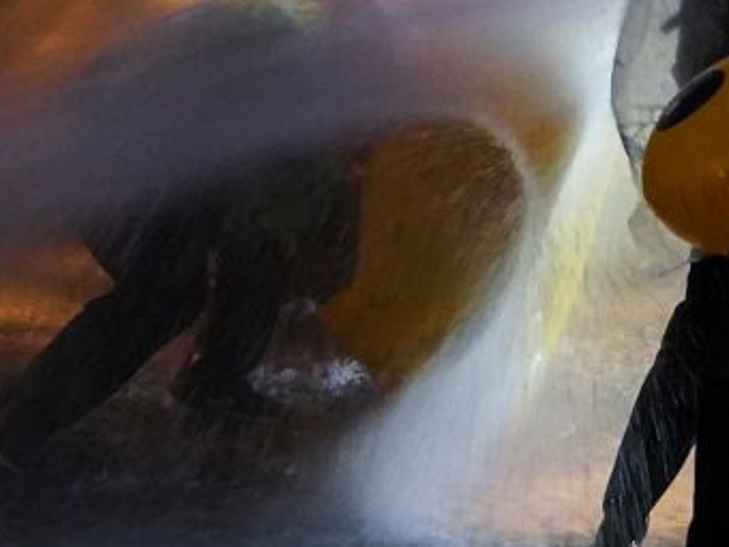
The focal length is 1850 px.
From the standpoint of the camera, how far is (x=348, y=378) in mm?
5335

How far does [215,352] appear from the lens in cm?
508

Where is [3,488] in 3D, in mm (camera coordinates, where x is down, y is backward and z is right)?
(548, -4680, -916)

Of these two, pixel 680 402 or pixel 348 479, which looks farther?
pixel 348 479

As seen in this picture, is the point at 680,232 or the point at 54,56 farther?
the point at 54,56

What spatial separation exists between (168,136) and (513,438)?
1.33 metres

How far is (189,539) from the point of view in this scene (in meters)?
4.50

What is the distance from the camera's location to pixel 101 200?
4957 millimetres

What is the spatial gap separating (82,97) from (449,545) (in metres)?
1.74

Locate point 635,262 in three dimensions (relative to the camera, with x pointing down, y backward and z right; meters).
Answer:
(-0.03, -5.28, 0.74)

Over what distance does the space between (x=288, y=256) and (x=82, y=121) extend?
0.83 meters

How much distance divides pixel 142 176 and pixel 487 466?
48.6 inches

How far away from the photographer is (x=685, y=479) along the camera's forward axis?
17.3 feet

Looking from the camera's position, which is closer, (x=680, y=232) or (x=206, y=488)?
(x=680, y=232)

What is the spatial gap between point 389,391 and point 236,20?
3.58 ft

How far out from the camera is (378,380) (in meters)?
5.10

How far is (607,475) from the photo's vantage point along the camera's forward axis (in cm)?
525

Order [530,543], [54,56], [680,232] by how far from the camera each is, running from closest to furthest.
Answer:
1. [680,232]
2. [530,543]
3. [54,56]

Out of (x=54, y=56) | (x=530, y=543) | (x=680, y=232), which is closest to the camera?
(x=680, y=232)

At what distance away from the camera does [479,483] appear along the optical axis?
5.04 metres

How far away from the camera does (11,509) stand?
4.57 m

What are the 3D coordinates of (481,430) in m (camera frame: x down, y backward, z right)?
(0.44, -5.37, 0.32)

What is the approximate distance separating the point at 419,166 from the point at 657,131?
128 centimetres
